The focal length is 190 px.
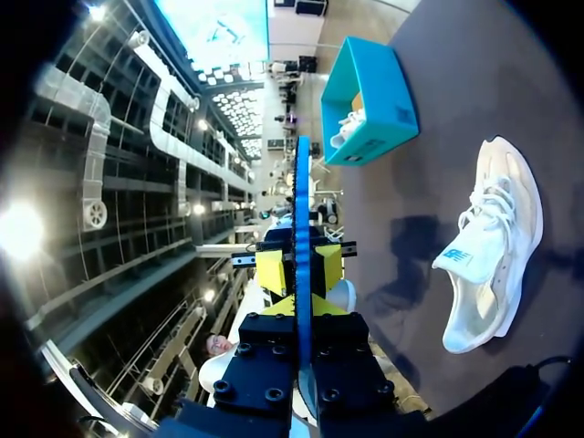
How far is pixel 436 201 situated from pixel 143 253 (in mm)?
5558

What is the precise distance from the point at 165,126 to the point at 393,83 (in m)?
6.05

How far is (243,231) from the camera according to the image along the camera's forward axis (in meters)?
6.94

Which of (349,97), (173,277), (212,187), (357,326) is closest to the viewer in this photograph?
(357,326)

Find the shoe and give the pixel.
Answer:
[488, 255]

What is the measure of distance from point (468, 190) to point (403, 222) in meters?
0.22

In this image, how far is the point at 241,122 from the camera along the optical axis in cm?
640.5

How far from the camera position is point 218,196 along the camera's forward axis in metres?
6.82

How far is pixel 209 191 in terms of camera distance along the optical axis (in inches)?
259.61

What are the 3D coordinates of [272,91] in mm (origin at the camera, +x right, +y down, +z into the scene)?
(-1272, -5190, 6141)

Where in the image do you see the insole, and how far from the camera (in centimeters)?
(302, 200), 7.5 centimeters

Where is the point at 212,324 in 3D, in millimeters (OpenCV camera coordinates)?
(-3563, 3840, 6043)

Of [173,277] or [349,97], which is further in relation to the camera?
[173,277]

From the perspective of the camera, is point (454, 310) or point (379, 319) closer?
point (454, 310)

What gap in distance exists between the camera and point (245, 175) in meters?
6.82

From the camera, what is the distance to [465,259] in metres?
0.12

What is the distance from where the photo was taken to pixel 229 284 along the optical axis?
23.815 feet

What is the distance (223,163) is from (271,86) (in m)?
3.62

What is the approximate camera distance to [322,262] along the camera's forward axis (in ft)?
0.44
